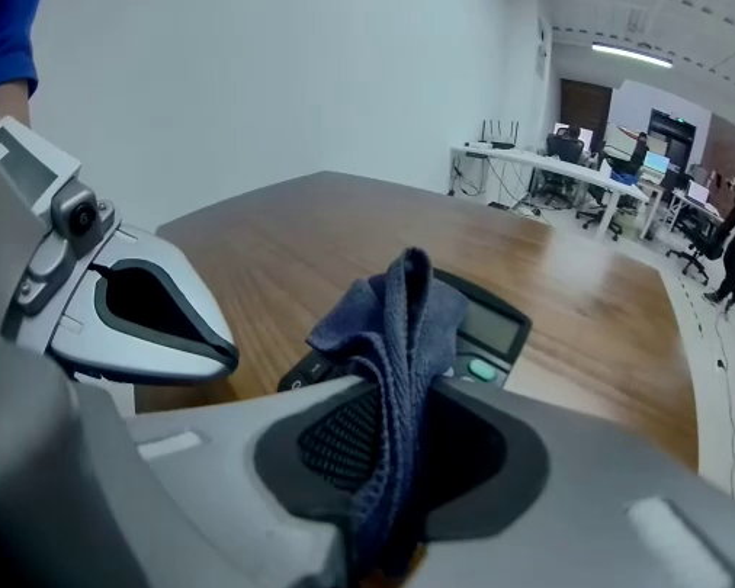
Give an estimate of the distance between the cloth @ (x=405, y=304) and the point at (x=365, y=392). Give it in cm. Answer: approximately 4.7 centimeters
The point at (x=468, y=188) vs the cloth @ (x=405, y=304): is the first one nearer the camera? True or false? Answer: false
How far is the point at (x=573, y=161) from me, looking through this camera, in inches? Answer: approximately 60.4 inches
